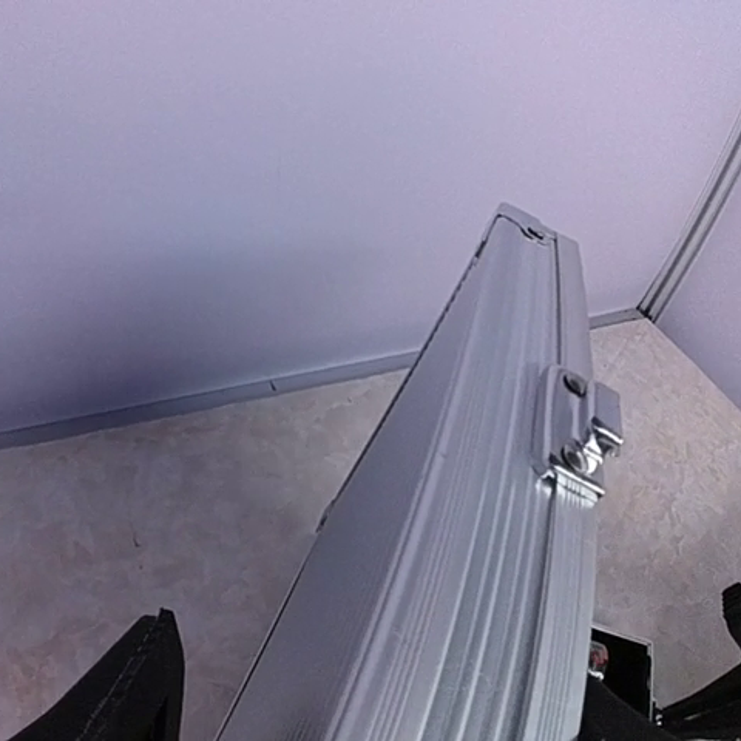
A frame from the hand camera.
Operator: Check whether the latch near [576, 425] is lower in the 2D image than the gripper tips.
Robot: no
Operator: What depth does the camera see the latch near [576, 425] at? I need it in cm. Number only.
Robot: 9.3
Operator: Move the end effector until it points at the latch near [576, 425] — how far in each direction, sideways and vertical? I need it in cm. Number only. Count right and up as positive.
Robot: [+4.5, +3.7]
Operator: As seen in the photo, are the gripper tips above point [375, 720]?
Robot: yes
